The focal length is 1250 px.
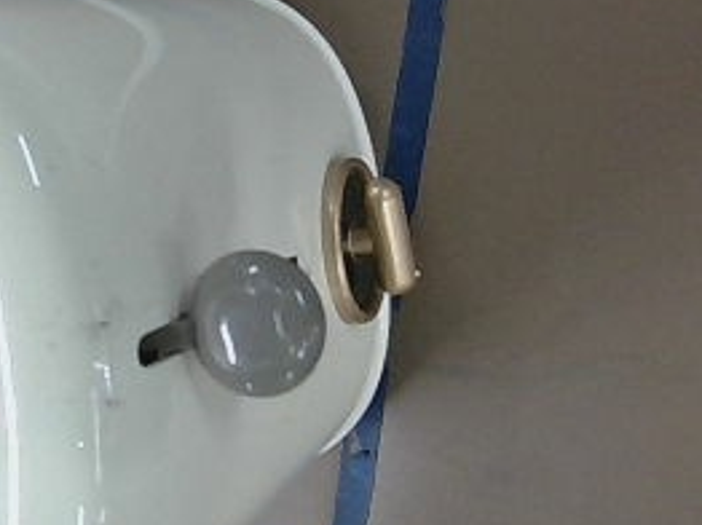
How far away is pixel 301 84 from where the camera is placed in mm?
295

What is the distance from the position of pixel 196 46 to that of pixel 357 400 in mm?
112

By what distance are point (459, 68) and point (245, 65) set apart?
78mm

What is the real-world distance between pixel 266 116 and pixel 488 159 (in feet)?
0.28

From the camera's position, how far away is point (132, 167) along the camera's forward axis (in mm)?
207

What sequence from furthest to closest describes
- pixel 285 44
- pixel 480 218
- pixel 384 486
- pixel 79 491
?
pixel 384 486, pixel 480 218, pixel 285 44, pixel 79 491

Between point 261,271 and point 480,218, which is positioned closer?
point 261,271

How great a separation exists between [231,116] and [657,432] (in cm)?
14.8

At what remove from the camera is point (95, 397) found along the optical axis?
0.641 feet

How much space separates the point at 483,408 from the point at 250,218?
0.12m

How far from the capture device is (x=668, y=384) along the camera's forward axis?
1.075ft

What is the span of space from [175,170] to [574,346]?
0.488 ft

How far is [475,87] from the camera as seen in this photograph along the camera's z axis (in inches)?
12.88

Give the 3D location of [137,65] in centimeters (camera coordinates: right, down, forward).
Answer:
(-3.9, -3.6, 22.7)

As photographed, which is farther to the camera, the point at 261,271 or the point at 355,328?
the point at 355,328

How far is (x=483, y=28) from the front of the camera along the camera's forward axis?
324mm

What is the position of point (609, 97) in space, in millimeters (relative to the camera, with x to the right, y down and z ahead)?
(63, -41, 319)

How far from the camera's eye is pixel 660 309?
0.33m

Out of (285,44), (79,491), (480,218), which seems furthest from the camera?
(480,218)

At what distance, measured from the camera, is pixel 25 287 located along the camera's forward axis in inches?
7.52

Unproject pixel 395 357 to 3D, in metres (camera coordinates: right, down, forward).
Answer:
(0.012, 0.026, 0.347)

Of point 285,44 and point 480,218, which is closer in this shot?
point 285,44

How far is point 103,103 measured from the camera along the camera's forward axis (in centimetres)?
20.7
